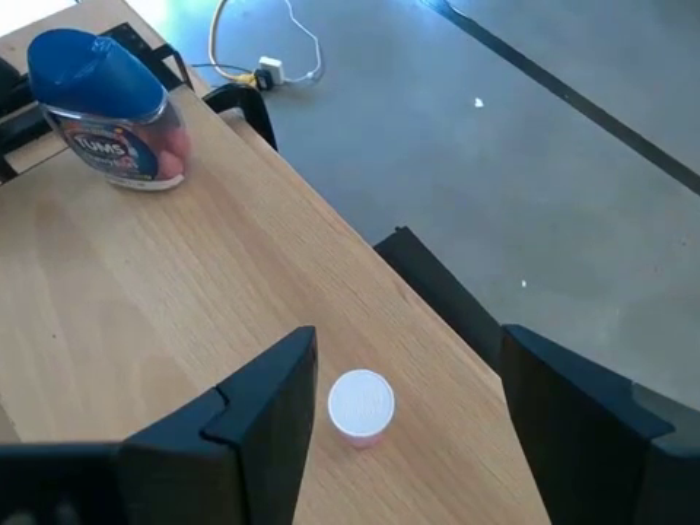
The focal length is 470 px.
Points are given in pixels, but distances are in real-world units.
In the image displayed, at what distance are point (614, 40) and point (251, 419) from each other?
221.6 cm

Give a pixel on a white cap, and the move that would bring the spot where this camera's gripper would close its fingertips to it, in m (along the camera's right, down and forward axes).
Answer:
[362,404], offset (-0.011, 0.037, 0.076)

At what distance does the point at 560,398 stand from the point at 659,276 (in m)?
1.53

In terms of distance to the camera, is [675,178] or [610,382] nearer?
[610,382]

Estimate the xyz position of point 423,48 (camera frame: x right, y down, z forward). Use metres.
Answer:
(0.284, -0.820, 1.799)

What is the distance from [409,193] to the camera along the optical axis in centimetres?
149.6

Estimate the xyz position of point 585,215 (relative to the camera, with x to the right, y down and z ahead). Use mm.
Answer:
(734, -148, 1436)

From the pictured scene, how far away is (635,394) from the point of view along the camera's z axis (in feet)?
0.23

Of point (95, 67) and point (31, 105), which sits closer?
point (95, 67)

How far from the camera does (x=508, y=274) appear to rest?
4.435 feet

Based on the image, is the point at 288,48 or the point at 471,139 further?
the point at 288,48

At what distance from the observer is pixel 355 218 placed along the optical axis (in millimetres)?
1460

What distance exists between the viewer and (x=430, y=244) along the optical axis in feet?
4.62

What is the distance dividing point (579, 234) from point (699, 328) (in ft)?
1.35

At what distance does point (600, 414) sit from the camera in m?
0.07

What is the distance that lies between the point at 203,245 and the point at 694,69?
2127mm

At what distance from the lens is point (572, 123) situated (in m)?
1.61

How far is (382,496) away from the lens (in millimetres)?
225
